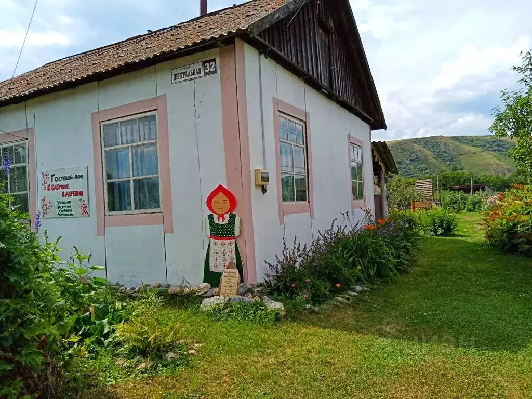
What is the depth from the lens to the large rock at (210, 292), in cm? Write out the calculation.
Edges: (201, 295), (218, 293)
Real size parallel to the image plane ≈ 23.2 cm
Size in the image = √((218 - 201)² + (295 - 293)²) = 17 px
Focal length ≈ 390 px
Distance = focal length · real size / size in the image = 390 · 23.2 / 17 = 532.2 cm
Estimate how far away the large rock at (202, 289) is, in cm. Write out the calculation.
Edges: (193, 292), (210, 284)
Real size parallel to the image plane ≈ 25.1 cm
Size in the image = √((210 - 193)² + (292 - 284)²) = 19 px
Distance = focal length · real size / size in the image = 390 · 25.1 / 19 = 515.2 cm
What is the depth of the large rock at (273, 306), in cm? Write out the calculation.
Edges: (264, 303), (284, 307)
Real size parallel to the image plane ≈ 24.4 cm
Size in the image = √((284 - 264)² + (307 - 303)²) = 20 px
Distance = focal length · real size / size in the image = 390 · 24.4 / 20 = 475.8 cm
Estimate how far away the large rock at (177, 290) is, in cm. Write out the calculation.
Edges: (167, 290), (184, 289)
Real size parallel to the image plane ≈ 23.6 cm
Size in the image = √((184 - 167)² + (290 - 289)²) = 17 px
Distance = focal length · real size / size in the image = 390 · 23.6 / 17 = 541.4 cm
